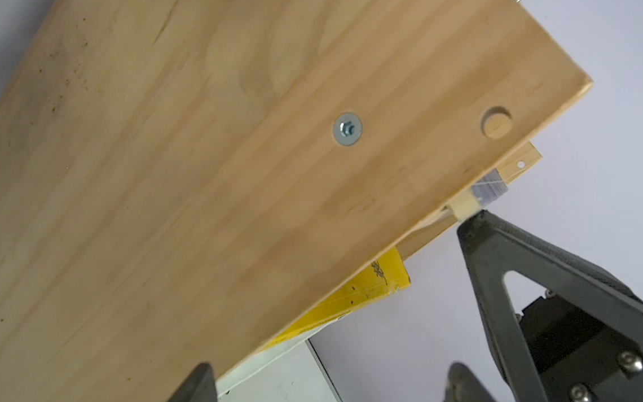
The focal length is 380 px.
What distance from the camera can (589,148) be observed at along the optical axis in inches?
21.08

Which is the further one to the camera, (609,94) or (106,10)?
(609,94)

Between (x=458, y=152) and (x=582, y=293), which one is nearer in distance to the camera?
(x=458, y=152)

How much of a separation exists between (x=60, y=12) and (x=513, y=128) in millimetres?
227

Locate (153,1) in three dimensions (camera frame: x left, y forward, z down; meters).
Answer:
(0.074, 0.164, -0.083)

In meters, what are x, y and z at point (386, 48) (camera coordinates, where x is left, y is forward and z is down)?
(-0.020, 0.114, -0.044)

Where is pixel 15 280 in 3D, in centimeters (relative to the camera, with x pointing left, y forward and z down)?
(17.4, 22.8, 4.2)

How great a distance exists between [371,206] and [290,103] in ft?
0.146

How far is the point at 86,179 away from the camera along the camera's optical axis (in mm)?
192

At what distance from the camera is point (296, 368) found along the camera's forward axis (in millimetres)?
658

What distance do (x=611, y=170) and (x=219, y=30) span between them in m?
0.592

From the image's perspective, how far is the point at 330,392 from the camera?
0.683m

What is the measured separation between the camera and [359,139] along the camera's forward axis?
0.394ft

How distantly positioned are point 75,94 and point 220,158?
0.103 metres

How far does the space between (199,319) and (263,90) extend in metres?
0.088

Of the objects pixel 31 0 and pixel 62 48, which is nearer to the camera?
pixel 62 48

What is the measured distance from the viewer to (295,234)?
134 mm

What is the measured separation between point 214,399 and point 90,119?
153 mm

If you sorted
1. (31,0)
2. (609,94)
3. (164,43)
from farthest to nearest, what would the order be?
(609,94)
(31,0)
(164,43)

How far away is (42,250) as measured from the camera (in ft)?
0.699

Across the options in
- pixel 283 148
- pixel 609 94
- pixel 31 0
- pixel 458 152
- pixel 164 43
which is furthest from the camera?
pixel 609 94

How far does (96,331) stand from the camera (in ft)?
0.626

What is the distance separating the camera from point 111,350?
185 millimetres
